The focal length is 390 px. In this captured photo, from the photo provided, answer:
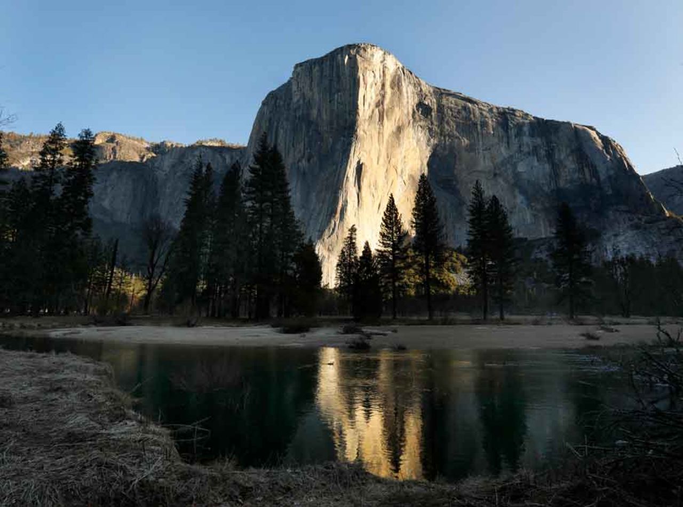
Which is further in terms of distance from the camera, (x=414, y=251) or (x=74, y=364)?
(x=414, y=251)

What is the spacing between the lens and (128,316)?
38.4m

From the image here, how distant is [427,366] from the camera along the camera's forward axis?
1545 centimetres

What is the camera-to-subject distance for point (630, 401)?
378 inches

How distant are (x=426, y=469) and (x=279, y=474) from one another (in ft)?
8.53

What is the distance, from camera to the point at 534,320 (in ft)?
141

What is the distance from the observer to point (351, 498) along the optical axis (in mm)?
3842

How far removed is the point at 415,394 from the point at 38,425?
832cm

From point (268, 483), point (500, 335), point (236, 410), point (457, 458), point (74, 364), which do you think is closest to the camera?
point (268, 483)

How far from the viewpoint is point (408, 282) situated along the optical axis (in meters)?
71.1

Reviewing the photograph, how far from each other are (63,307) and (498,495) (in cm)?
7173

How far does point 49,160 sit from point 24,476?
50.1 metres

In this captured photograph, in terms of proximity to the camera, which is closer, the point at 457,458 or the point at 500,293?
the point at 457,458

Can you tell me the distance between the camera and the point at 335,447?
691cm

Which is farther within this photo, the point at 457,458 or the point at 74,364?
the point at 74,364

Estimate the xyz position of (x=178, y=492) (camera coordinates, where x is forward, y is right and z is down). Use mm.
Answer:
(3607, -1515, 2226)

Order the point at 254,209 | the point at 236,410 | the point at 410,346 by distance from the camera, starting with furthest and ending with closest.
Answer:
the point at 254,209 > the point at 410,346 > the point at 236,410

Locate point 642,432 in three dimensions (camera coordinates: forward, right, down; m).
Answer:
(3.39, 2.63, 1.56)

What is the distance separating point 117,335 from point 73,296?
82.0 feet

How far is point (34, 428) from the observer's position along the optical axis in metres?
5.11

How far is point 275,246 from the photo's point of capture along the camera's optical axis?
43.0 meters

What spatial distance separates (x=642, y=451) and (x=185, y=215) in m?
50.2

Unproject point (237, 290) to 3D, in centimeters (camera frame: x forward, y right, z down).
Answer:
(4081, -1091, 387)
